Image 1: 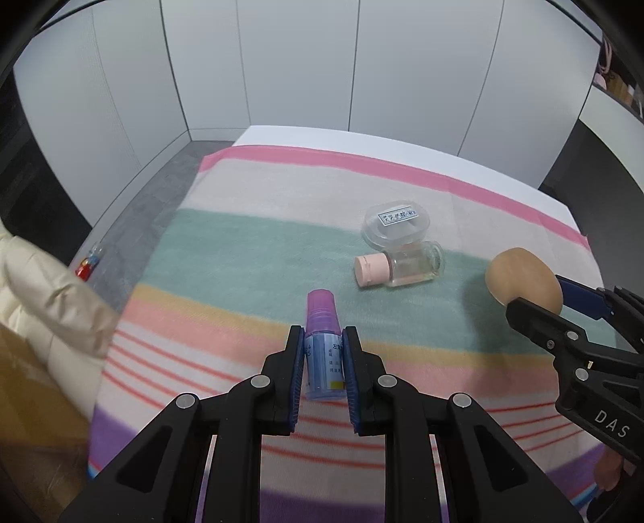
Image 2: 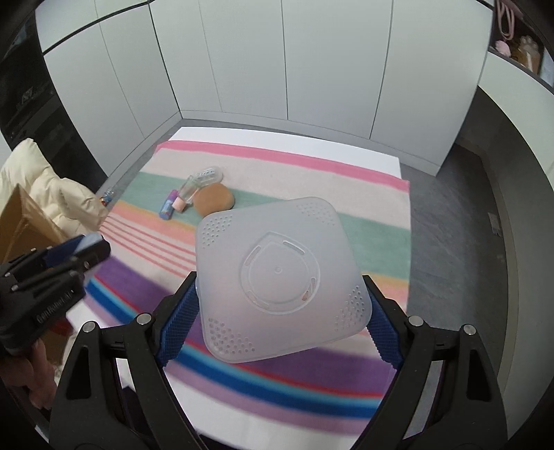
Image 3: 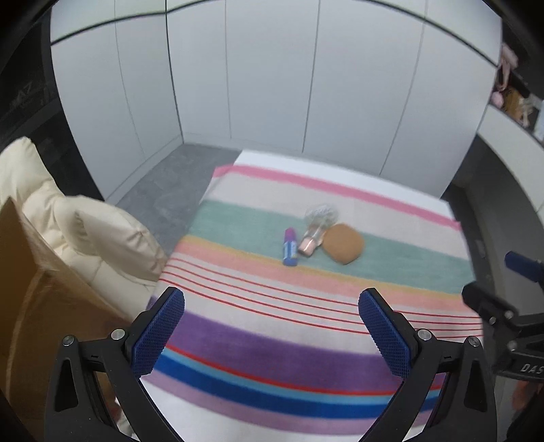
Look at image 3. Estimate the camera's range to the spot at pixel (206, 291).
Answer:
252 mm
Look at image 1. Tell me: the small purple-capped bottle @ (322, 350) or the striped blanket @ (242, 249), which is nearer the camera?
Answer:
The small purple-capped bottle
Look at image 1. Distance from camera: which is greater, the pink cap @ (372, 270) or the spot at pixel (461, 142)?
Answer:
The spot at pixel (461, 142)
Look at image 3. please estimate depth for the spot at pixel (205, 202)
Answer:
351 mm
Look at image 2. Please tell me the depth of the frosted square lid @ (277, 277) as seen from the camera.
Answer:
95 mm
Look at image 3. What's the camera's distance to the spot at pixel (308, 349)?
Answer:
212 mm
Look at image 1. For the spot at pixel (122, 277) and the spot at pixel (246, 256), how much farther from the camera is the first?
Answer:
503 mm
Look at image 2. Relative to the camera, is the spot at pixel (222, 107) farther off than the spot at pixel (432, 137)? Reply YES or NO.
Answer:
YES
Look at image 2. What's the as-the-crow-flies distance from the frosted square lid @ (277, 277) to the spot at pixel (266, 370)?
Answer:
182 mm
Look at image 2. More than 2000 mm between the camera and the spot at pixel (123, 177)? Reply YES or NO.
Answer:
NO
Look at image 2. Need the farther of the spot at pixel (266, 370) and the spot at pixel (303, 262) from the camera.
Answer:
The spot at pixel (266, 370)
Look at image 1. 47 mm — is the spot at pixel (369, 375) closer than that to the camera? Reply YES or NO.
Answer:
NO
